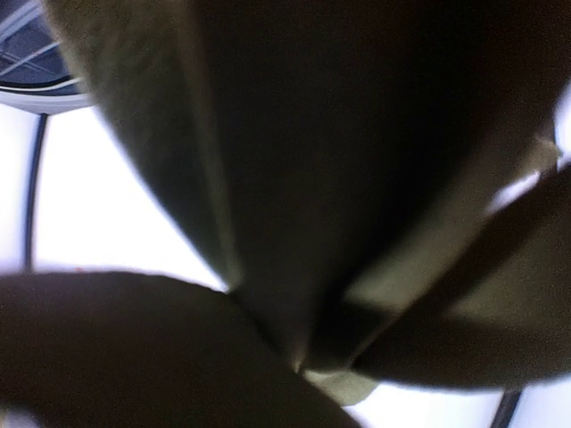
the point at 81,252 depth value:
61.7 cm.
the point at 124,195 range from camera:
59.1 cm.
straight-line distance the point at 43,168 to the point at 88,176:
23.4 cm.
